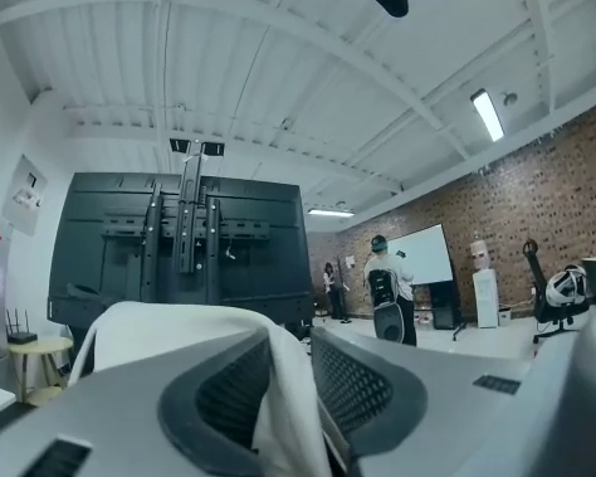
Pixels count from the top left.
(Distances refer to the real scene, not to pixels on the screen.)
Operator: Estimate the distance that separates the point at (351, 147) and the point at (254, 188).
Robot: 2.37 metres
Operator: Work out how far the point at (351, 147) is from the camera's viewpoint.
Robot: 2.73 metres
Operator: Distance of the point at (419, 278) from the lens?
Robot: 3.00 metres
